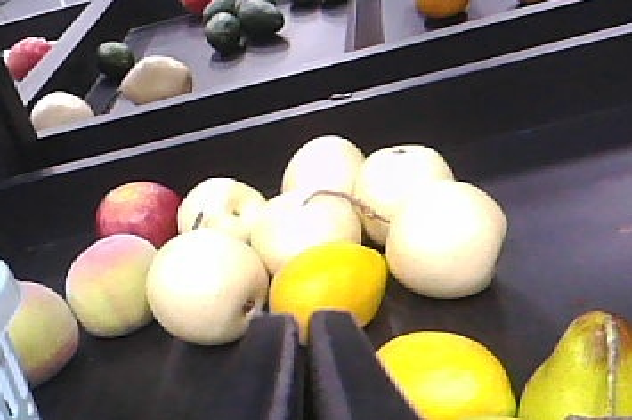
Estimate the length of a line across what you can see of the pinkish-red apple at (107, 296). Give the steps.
Physical size ~ 7.8 cm
Edges: (104, 337), (112, 236)
Size in the image = sqrt((112 - 104)**2 + (337 - 236)**2) = 101 px
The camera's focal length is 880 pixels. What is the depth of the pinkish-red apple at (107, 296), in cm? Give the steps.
Distance = focal length * physical size / size in the image = 880 * 7.8 / 101 = 68.0 cm
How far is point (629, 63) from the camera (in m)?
0.797
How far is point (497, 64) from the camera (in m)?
0.799
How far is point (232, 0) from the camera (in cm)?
143.4
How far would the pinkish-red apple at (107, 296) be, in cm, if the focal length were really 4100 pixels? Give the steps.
Distance = focal length * physical size / size in the image = 4100 * 7.8 / 101 = 316.6 cm
